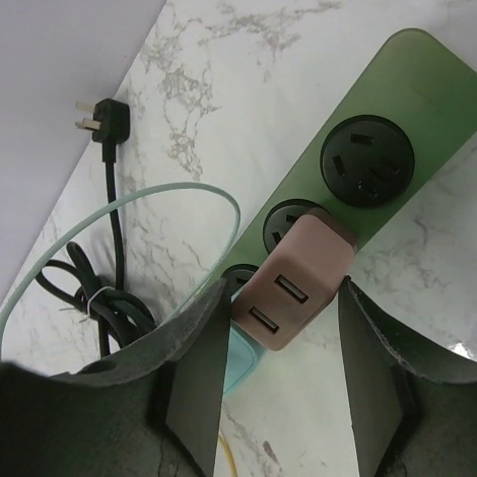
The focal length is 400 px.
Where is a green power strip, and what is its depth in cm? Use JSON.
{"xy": [414, 103], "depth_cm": 13.8}
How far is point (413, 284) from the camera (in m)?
0.183
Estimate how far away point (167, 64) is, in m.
0.302
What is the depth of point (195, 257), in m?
0.288
